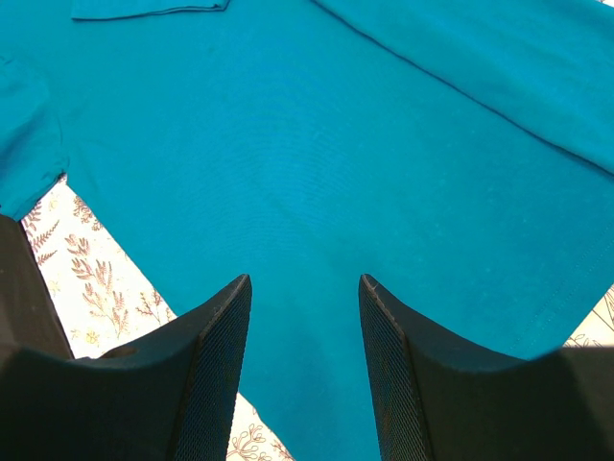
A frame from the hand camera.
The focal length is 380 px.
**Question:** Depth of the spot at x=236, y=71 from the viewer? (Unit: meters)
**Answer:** Somewhere near 0.308 meters.

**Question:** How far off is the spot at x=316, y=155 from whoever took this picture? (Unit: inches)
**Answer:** The spot at x=316, y=155 sits about 10.9 inches away.

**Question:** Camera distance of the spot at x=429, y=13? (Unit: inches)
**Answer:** It's 10.7 inches away.

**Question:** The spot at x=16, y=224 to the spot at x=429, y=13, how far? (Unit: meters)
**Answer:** Straight line: 0.397 meters.

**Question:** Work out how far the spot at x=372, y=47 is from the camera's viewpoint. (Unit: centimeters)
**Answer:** 28.0 centimeters or so.

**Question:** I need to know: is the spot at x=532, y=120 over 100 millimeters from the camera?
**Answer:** yes

